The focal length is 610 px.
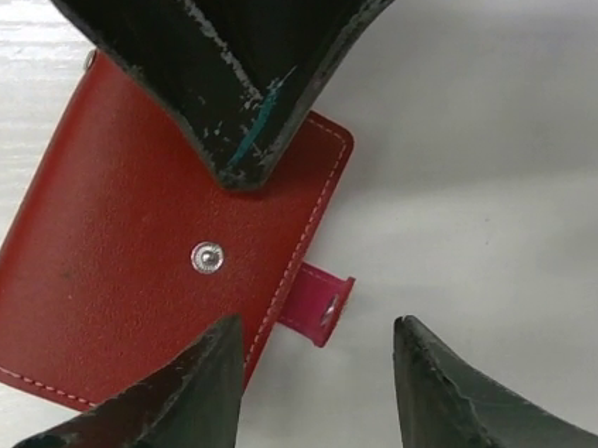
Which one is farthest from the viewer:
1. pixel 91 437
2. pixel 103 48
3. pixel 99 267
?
pixel 99 267

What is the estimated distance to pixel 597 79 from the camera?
0.710 ft

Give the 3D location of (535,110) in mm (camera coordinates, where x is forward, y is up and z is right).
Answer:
(212, 39, 83)

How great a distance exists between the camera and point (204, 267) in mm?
174

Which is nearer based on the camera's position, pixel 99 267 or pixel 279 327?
pixel 99 267

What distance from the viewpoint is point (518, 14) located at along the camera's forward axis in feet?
0.688

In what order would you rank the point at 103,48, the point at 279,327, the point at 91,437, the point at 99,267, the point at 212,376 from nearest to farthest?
the point at 91,437, the point at 212,376, the point at 103,48, the point at 99,267, the point at 279,327

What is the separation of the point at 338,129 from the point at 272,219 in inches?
1.32

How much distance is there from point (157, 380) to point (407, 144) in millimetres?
130

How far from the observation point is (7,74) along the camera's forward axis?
0.594 ft

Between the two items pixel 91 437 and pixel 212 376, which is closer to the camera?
pixel 91 437

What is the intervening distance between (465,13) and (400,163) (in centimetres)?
5.5

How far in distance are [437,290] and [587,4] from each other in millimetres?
114

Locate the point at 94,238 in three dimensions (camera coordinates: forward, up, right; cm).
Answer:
(16.9, -0.4, -5.6)

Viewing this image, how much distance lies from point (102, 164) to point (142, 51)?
0.047 m

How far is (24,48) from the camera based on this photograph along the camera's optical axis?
182 millimetres

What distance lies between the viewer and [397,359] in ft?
0.443

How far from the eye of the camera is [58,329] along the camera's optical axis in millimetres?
165

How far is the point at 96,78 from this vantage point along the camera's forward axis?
172mm

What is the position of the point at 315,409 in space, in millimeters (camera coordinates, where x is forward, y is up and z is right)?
(203, -62, 6)

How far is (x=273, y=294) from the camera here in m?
0.177

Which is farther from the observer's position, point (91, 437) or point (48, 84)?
point (48, 84)

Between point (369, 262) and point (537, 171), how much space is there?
2.72 inches
